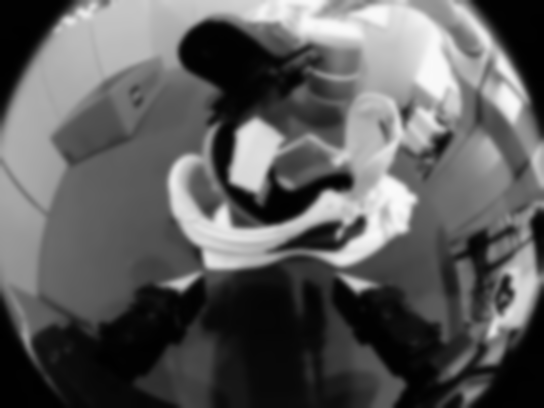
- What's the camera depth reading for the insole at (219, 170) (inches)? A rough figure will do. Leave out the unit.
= 4
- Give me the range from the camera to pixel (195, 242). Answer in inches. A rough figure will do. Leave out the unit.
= 5
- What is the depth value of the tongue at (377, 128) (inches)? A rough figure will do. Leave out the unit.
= 4
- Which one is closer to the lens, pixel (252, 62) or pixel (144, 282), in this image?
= pixel (252, 62)
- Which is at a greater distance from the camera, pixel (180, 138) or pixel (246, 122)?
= pixel (180, 138)
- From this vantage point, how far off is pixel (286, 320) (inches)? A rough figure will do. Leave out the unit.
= 7
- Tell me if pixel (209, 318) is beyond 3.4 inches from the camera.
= Yes.
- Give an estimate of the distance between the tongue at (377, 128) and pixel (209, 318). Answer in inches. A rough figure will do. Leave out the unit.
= 9
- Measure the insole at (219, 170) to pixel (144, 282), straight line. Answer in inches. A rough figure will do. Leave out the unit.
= 7
